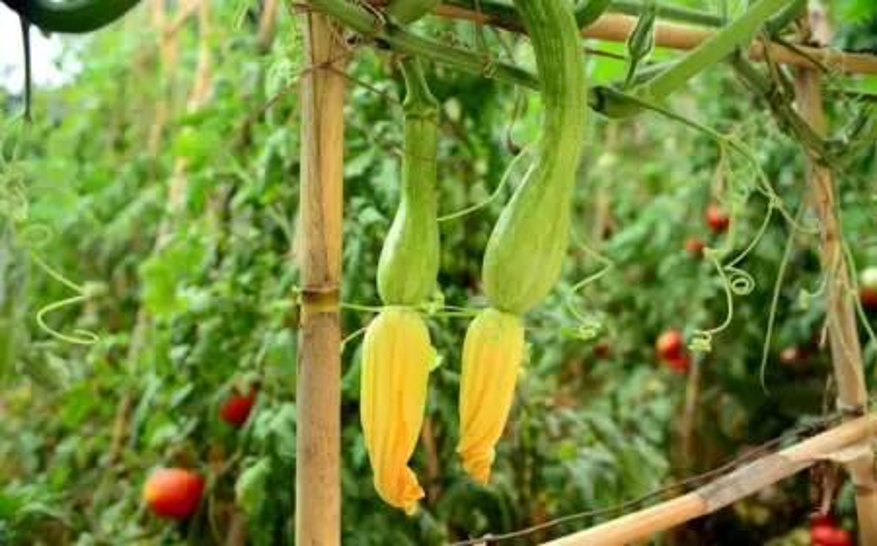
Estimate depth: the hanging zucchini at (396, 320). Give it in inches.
32.9 in
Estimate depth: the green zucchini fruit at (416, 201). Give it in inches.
34.2 in
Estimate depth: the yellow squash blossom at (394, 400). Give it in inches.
32.5 in
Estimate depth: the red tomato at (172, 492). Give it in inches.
64.2 in
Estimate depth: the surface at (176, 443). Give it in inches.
67.5 in
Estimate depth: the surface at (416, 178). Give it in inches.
34.4 in
